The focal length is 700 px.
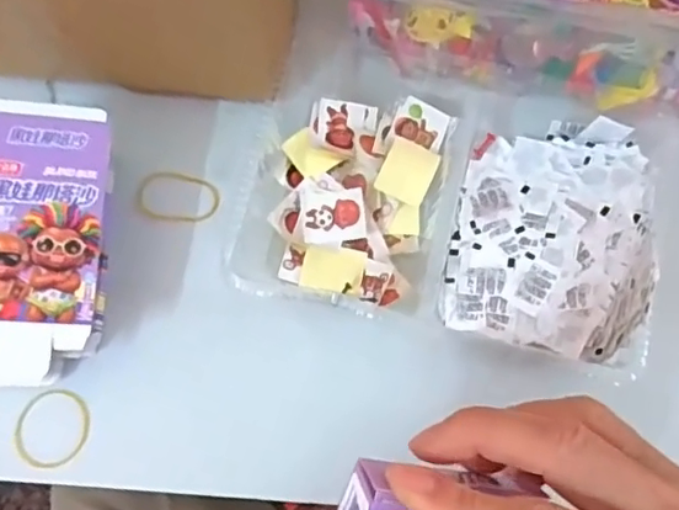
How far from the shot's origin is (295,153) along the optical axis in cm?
42.8

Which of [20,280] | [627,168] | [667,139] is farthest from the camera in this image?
[667,139]

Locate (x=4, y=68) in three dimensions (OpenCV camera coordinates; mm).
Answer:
(-222, -124, 463)

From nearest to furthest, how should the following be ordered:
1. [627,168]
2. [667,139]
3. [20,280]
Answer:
1. [20,280]
2. [627,168]
3. [667,139]

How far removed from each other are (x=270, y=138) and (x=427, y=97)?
0.374ft

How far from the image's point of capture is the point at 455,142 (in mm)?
426

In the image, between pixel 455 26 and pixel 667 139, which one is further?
pixel 667 139

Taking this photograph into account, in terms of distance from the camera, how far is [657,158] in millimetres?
453

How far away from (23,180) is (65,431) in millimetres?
148

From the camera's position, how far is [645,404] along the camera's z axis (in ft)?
1.363

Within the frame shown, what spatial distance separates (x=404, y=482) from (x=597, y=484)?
5.6cm

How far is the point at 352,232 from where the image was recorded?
42.1cm

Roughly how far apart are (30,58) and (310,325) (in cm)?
25.2

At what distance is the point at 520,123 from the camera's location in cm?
46.3

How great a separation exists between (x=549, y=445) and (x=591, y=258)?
0.214m

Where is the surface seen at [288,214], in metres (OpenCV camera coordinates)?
(-0.031, -0.024, 0.424)

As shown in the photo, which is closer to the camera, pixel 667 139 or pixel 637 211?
pixel 637 211

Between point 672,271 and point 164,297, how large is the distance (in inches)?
12.39

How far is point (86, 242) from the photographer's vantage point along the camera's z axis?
0.381 meters

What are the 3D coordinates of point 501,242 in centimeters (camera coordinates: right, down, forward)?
(9.7, -0.8, 41.9)

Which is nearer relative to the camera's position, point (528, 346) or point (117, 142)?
point (528, 346)

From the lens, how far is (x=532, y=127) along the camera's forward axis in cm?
46.0

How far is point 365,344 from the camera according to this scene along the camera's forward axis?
42.3cm
